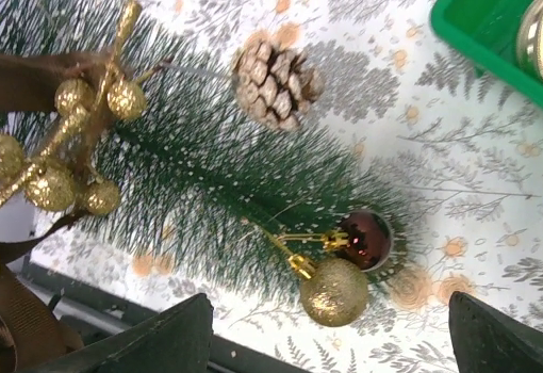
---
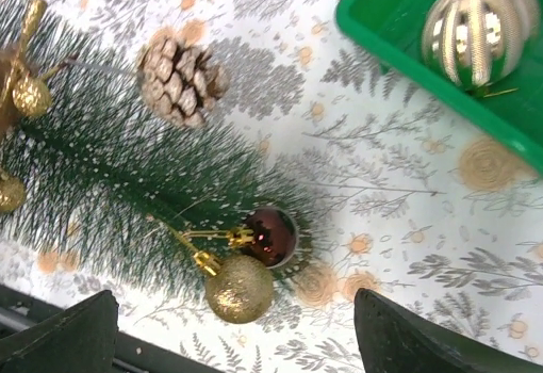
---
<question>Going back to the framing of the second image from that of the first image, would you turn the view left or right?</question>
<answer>right</answer>
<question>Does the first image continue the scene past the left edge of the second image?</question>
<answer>yes</answer>
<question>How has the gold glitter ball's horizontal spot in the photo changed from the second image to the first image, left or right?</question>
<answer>right</answer>
